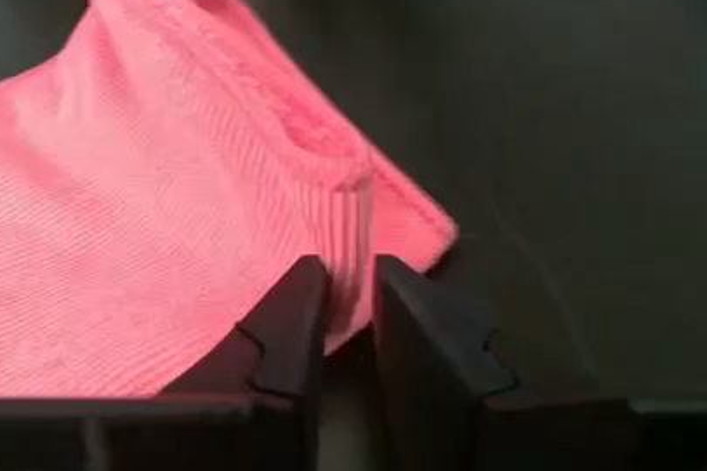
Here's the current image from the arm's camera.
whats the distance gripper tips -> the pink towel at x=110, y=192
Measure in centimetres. Around 8.6 cm
